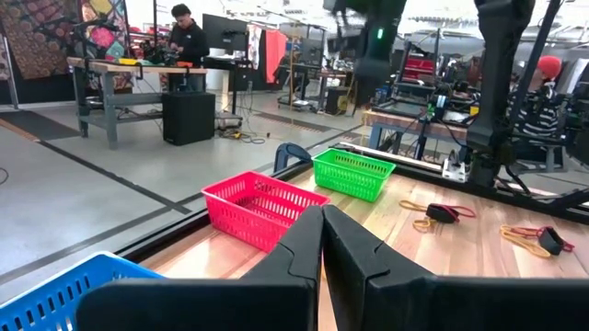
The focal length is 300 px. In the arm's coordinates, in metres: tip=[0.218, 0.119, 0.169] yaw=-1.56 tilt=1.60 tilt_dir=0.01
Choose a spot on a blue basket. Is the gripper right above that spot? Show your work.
Blue basket: pixel (55, 294)
Spot straight below the gripper: below the picture
Error right in the picture ≈ -0.189 m
Error up in the picture ≈ 0.090 m
Picture right, in the arm's axes = (cos(yaw), sin(yaw)) = (cos(-1.56), sin(-1.56)) = (0.011, -1.000)
Picture up, in the arm's axes = (-sin(yaw), cos(yaw)) = (1.000, 0.011)
Move = error right · picture right + error up · picture up = -0.189 · (0.011, -1.000) + 0.090 · (1.000, 0.011) = (0.088, 0.190) m
New position = tip + move = (0.218, 0.119) + (0.088, 0.190) = (0.306, 0.309) m
Length of the move = √(0.088² + 0.190²) = 0.209 m
Lined up (within 0.02 m)? 0.209 ≥ 0.02, so no
